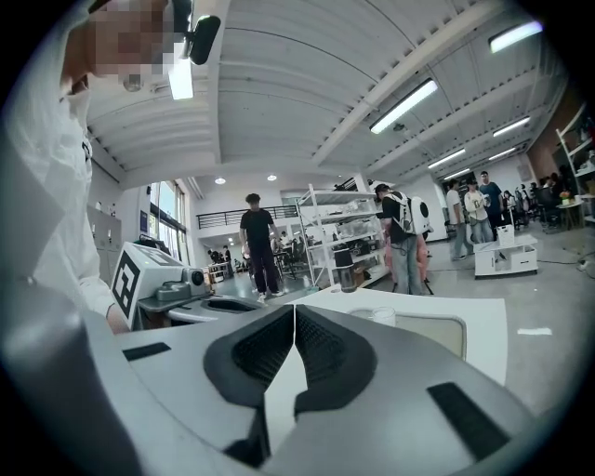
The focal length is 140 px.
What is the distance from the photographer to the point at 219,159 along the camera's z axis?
6.673 feet

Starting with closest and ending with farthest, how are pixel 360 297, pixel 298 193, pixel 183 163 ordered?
pixel 360 297
pixel 183 163
pixel 298 193

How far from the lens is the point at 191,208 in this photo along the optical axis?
6.32m

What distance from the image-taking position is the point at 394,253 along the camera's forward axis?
4.999 ft

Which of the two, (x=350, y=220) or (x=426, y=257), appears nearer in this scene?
(x=426, y=257)

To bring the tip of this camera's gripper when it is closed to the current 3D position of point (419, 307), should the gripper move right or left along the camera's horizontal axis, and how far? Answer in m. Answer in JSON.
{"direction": "right", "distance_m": 0.414}

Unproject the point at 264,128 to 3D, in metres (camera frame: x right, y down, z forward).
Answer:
(-0.516, -1.720, 1.905)

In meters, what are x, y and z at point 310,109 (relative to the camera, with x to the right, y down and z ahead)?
(0.213, -1.889, 1.668)

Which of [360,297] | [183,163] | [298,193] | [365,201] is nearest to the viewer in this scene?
[360,297]

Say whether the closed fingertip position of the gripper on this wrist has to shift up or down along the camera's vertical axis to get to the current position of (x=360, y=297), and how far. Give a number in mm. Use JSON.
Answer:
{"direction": "down", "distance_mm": 232}

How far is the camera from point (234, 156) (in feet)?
7.50

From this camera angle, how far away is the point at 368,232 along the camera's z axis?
2568mm

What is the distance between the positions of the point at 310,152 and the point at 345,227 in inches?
69.69

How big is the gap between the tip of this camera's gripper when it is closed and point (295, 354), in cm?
34.3

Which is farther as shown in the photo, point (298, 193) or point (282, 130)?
point (298, 193)

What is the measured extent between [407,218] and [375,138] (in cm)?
229.5

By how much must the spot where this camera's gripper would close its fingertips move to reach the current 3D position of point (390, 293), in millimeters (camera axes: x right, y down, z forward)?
(421, 200, 417)

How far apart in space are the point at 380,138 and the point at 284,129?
7.085ft

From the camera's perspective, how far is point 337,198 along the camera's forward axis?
2743 mm

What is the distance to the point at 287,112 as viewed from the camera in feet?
5.54

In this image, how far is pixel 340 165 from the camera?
3.33 meters

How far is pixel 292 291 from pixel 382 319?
2656mm

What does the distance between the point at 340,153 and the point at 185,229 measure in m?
7.20

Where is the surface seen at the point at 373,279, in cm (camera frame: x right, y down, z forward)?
(145.0, 82.5, 240.5)

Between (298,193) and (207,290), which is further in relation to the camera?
(298,193)

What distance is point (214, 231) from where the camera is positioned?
7120mm

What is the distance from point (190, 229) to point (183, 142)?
5.57 metres
